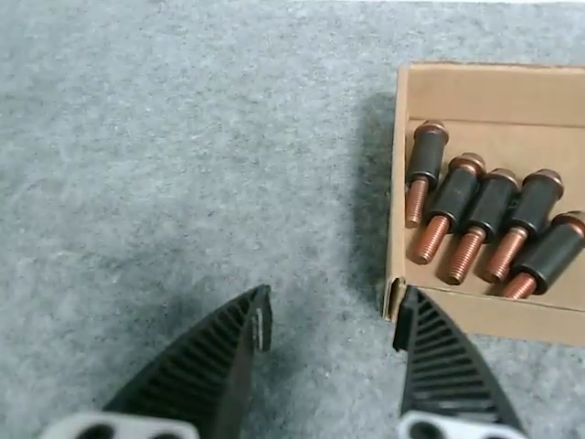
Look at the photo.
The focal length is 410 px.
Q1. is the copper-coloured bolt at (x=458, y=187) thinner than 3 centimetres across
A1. yep

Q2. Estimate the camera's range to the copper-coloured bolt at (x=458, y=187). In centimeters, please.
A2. roughly 22.5 centimetres

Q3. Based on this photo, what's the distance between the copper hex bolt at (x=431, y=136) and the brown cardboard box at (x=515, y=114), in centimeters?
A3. roughly 6.7 centimetres

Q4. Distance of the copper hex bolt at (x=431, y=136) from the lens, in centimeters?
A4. roughly 24.8 centimetres

